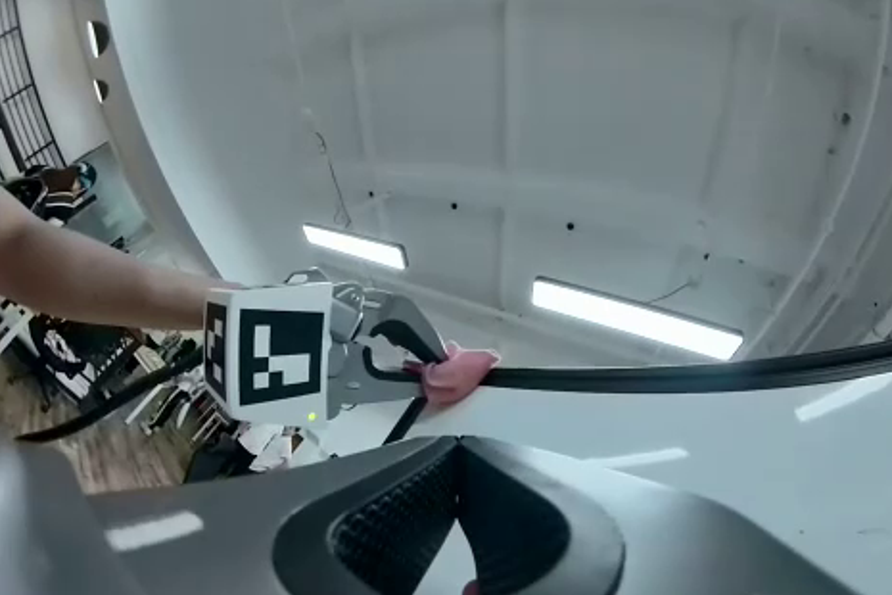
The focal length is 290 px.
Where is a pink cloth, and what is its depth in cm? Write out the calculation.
Position in the image: (453, 379)
Edges: (424, 387), (494, 352)
Apparent span = sqrt((494 - 424)^2 + (387 - 352)^2) = 78 px
Physical span ≈ 7.0 cm
Distance = focal length * physical span / apparent span = 290 * 7.0 / 78 = 26.0 cm
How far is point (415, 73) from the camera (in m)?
2.042
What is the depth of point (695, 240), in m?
1.743
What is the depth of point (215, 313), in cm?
13.0
